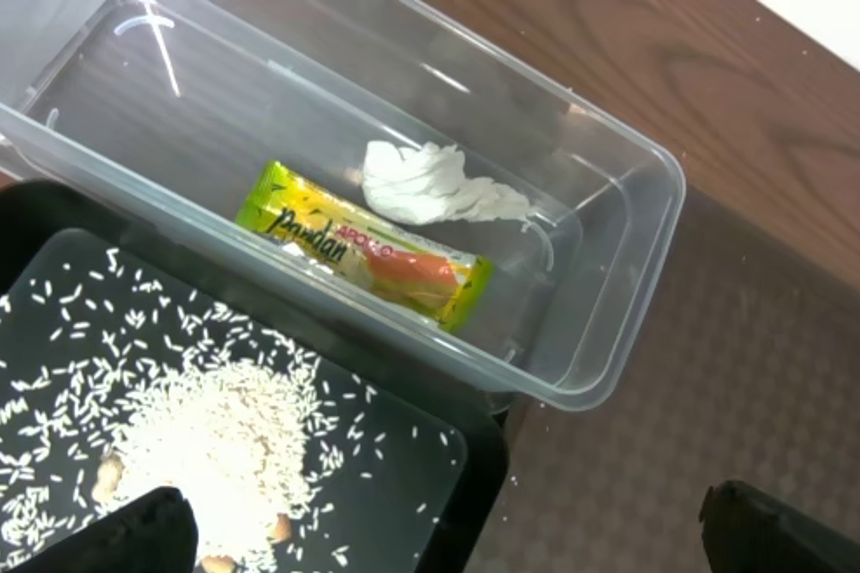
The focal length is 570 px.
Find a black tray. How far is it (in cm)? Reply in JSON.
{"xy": [40, 234], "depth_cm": 28.1}
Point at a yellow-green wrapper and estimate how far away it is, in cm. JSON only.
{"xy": [430, 277], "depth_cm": 31.0}
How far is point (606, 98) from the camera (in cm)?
38.8
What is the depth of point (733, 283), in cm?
38.0
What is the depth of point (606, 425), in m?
0.339
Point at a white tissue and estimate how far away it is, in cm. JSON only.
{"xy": [418, 190], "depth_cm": 30.3}
